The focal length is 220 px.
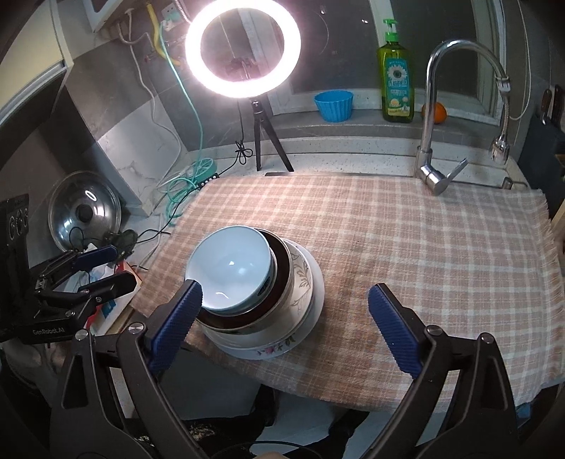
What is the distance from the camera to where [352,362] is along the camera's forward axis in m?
0.235

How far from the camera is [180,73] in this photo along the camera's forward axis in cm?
51.4

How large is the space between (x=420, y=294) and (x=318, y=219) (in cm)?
22.7

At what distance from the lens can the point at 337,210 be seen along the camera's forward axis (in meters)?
0.407

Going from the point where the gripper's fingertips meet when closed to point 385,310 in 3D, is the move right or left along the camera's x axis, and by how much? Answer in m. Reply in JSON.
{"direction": "right", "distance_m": 0.048}

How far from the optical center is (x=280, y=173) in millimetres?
588

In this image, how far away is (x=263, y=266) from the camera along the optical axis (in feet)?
0.741

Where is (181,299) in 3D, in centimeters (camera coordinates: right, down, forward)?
(-4.9, 3.7, 9.2)

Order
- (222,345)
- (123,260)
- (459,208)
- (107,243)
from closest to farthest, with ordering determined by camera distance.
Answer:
1. (222,345)
2. (459,208)
3. (123,260)
4. (107,243)

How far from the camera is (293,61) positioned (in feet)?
1.193

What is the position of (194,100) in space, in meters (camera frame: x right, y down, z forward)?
(-0.297, -0.407, 0.595)

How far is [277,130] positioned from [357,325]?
21.82 inches

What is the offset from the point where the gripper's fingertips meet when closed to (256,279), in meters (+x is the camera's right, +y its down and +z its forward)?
(-0.029, 0.021, 0.088)

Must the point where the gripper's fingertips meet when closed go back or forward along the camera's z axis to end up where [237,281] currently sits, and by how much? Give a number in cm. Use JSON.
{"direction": "forward", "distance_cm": 10.0}

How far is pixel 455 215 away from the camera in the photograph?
321 millimetres

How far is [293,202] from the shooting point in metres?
0.454

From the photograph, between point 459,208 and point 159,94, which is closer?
point 459,208

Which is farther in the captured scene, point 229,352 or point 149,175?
point 149,175

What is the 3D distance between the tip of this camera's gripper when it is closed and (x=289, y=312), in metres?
0.158

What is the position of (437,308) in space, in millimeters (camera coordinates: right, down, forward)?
(226, 124, 242)

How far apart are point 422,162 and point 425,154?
0.021m

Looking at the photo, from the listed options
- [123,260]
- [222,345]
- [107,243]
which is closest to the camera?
[222,345]

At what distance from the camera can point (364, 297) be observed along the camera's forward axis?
291mm

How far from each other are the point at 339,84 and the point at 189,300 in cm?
68.4

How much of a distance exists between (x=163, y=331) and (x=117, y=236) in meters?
0.744

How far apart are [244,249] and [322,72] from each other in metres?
0.587

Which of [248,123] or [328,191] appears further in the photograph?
[248,123]
